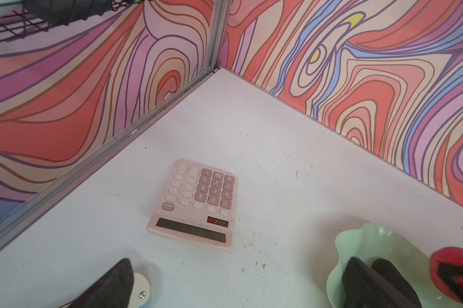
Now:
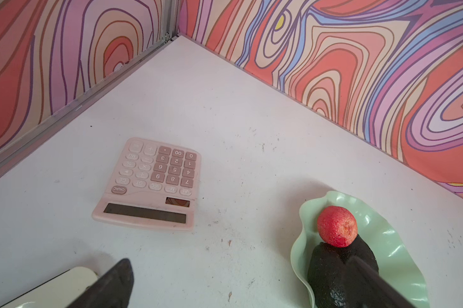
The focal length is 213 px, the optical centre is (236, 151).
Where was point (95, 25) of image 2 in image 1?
[154, 62]
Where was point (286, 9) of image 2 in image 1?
[321, 44]
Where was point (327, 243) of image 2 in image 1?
hidden
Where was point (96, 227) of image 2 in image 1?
[146, 239]
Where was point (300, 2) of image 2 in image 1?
[335, 38]
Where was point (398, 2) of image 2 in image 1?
[438, 36]
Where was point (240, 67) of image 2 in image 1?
[275, 95]
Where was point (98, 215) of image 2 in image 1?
[151, 228]
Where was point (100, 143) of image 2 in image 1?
[152, 163]
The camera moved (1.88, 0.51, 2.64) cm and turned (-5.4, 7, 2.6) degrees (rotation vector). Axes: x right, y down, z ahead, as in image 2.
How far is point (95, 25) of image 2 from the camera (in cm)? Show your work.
Match in image 1: (154, 62)
Lens distortion: small, but non-square pixels can throw off triangulation
Estimated depth: about 38.1 cm
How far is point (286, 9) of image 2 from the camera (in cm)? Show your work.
Match in image 1: (321, 44)
Lens distortion: small, but non-square pixels can throw off triangulation
Estimated depth: about 49.8 cm
